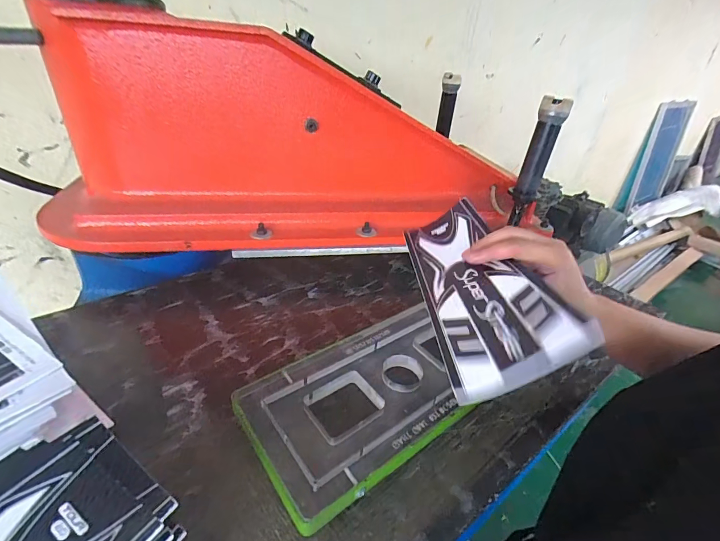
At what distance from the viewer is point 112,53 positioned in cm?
43.0

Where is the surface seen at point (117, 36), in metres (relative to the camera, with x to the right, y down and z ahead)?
(-0.277, -0.267, 0.420)

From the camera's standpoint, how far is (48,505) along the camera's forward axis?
0.188 metres

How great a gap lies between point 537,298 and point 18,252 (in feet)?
3.309

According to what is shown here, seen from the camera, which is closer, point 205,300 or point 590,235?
point 205,300

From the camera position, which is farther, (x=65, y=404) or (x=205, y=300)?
(x=205, y=300)

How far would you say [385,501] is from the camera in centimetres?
29.0

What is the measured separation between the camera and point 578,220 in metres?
1.594

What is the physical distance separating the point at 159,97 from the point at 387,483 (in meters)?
0.511

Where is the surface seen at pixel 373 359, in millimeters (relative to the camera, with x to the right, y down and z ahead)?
(15, 97, 401)

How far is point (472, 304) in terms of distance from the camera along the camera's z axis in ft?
0.982

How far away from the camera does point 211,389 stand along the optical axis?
367 mm

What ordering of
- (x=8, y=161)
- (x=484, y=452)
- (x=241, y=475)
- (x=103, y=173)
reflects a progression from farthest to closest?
(x=8, y=161) > (x=103, y=173) > (x=484, y=452) > (x=241, y=475)

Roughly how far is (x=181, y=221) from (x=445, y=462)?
0.431 meters

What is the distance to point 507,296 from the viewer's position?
0.944 ft

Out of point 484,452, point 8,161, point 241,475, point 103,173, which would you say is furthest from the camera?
point 8,161

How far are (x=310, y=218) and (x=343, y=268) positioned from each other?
0.093 metres

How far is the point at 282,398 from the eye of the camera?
346 millimetres

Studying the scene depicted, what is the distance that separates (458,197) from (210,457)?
514 millimetres

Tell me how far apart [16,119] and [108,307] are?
1.691ft

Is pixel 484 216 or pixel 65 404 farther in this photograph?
pixel 484 216

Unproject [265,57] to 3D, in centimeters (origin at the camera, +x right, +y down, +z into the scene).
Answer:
(-11.9, -26.8, 46.5)

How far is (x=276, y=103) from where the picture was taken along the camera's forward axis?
0.498 meters
